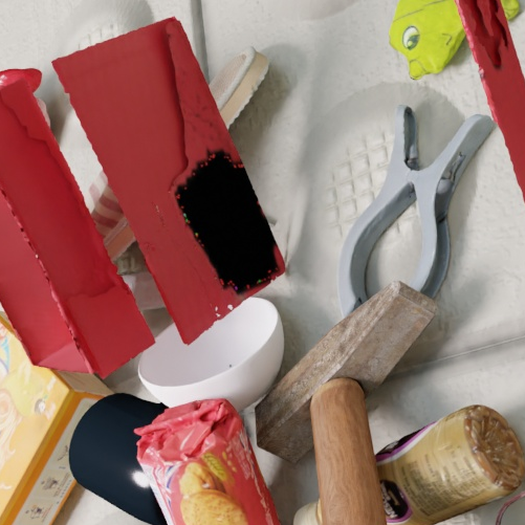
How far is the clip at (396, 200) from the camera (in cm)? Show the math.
Edge pixels: (411, 108), (343, 314)
True size ≈ 15.0 cm
Apparent size = √((411 - 343)² + (314 - 108)²) = 217 px
Focal length ≈ 960 px
Distance = focal length × true size / apparent size = 960 × 15.0 / 217 = 66.4 cm
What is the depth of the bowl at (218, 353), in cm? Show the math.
Edge pixels: (138, 359), (282, 359)
True size ≈ 10.9 cm
Apparent size = 282 - 138 = 144 px
Distance = focal length × true size / apparent size = 960 × 10.9 / 144 = 72.7 cm
